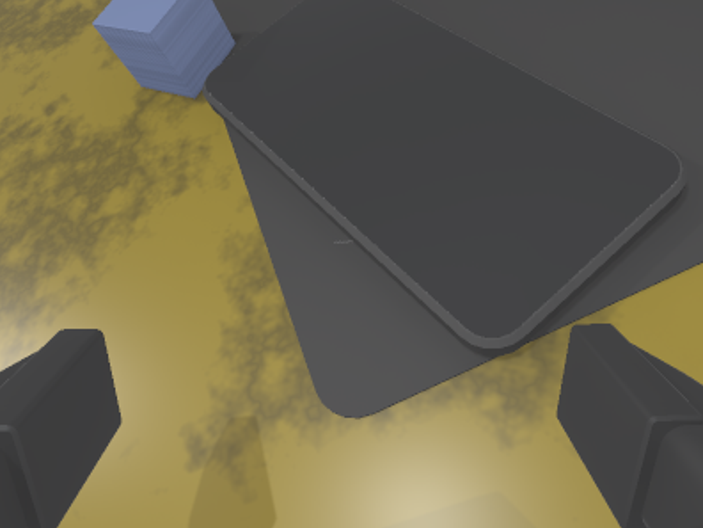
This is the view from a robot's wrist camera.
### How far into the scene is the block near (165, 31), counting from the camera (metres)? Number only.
0.188

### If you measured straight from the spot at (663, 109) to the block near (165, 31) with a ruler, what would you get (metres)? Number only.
0.157

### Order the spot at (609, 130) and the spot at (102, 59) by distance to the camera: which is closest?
spot at (609, 130)

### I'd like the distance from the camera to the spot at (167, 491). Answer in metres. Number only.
0.134

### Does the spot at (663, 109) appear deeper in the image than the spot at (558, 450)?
Yes.

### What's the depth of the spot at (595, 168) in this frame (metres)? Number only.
0.135

